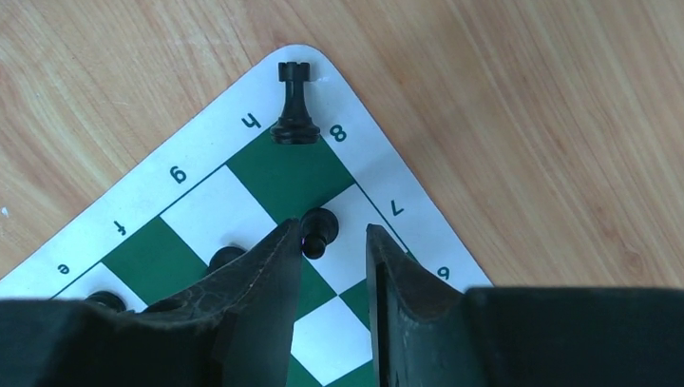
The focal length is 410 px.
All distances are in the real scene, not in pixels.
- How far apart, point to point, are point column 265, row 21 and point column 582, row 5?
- 4.3 in.
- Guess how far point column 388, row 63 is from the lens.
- 5.7 in.
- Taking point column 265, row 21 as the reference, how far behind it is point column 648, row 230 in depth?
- 0.8 in.
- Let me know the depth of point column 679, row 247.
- 6.5 in.
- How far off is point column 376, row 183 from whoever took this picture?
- 6.3 in.
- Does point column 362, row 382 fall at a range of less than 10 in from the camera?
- Yes.
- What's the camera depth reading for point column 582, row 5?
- 5.3 in.
